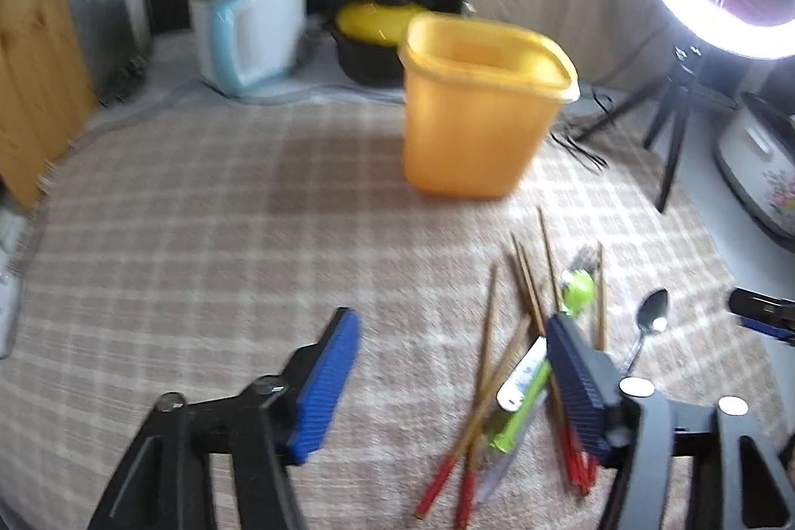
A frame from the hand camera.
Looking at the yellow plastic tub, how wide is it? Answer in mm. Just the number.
122
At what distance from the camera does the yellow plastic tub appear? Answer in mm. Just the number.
260
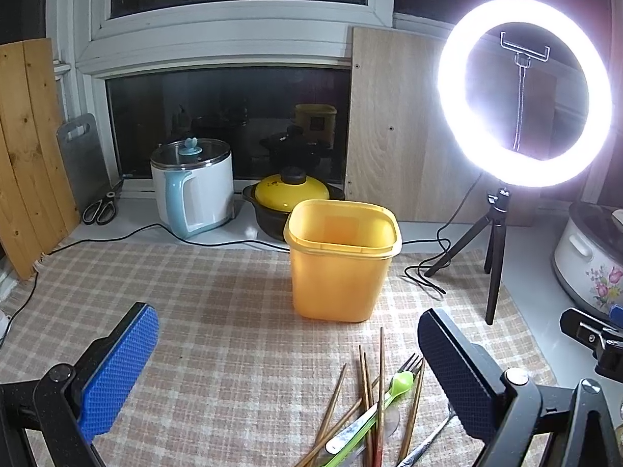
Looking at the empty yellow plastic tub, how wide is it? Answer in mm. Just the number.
125
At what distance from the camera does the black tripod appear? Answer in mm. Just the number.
401
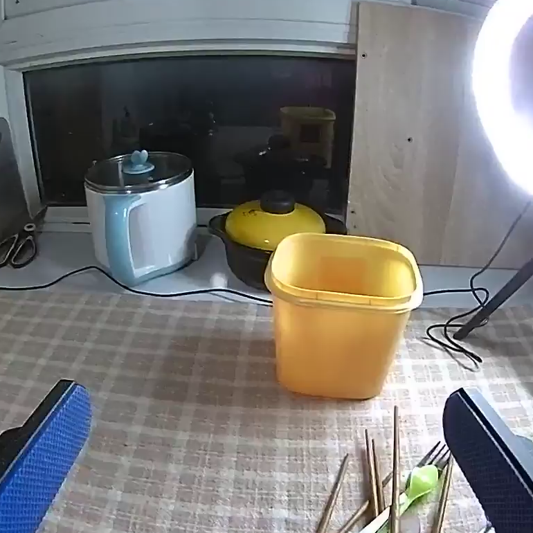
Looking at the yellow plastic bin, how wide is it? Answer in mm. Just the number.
125
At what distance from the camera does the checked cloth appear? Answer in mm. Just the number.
448
